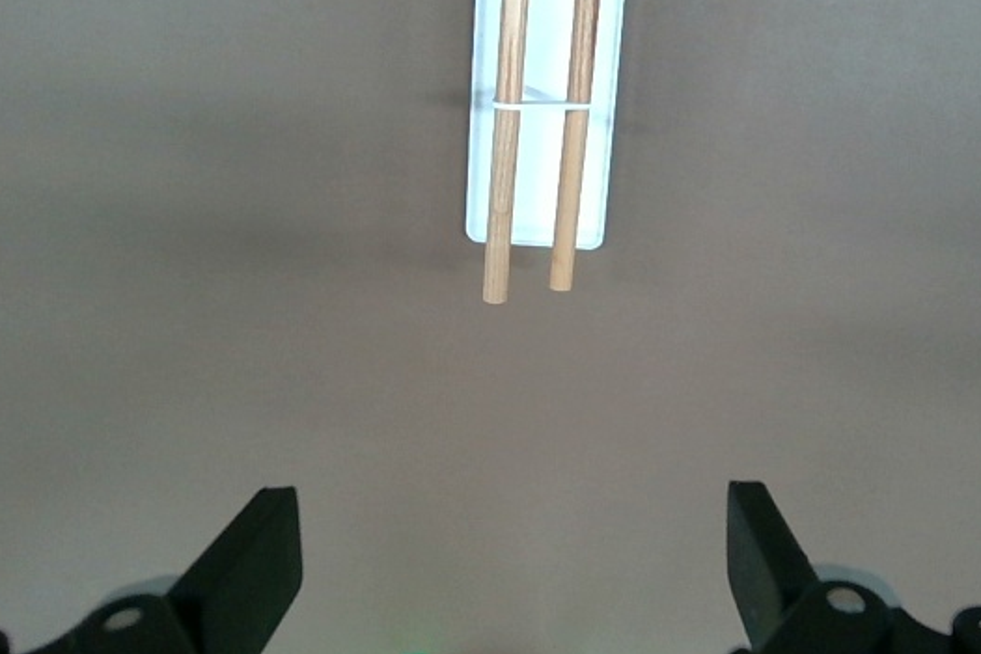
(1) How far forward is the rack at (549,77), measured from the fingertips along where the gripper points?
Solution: 33.5 cm
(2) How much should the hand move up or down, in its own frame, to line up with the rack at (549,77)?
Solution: up: 13.2 cm
